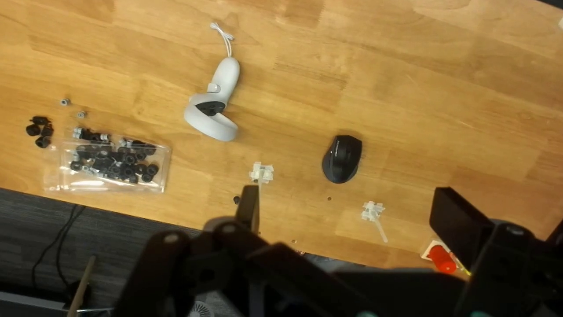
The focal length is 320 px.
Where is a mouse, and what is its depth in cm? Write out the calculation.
Position in the image: (342, 159)
Edge pixels: (334, 183), (348, 135)
Apparent span = √((348 - 334)² + (183 - 135)²) = 50 px
Physical span ≈ 10.0 cm
Distance from the camera = focal length × physical span / apparent span = 320 × 10.0 / 50 = 64.0 cm
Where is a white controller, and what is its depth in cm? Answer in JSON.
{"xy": [224, 88], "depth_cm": 54.5}
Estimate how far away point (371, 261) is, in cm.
75.2
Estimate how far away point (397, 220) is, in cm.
70.3
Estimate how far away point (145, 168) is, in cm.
61.9
